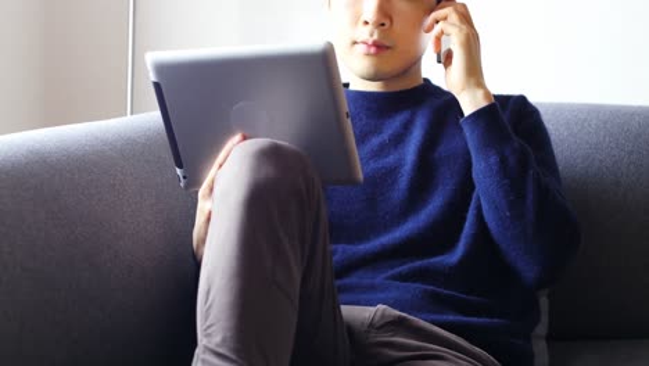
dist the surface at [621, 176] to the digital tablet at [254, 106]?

2.2 ft

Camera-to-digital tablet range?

6.1 ft

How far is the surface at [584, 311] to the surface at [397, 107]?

1.4 ft

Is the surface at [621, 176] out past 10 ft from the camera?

no

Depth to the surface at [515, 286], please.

6.6 ft

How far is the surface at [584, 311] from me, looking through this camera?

7.4 ft

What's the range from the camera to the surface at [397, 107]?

6.9 ft

